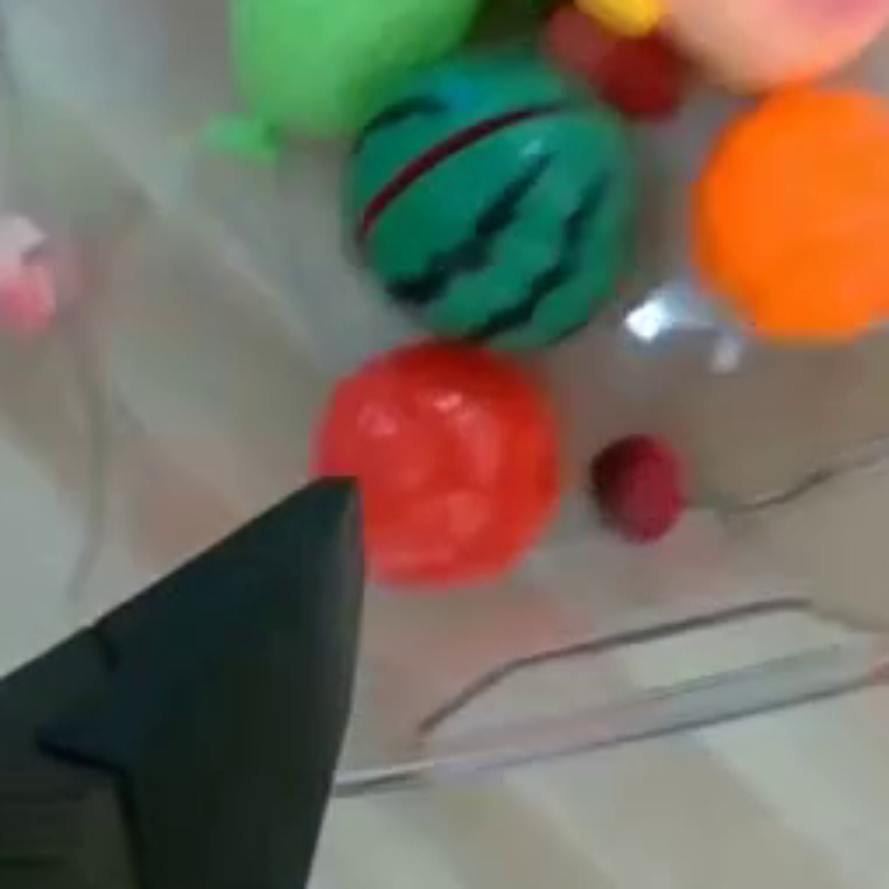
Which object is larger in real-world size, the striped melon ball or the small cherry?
striped melon ball

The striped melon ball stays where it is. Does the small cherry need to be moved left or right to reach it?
left

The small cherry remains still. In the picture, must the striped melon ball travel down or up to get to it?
down

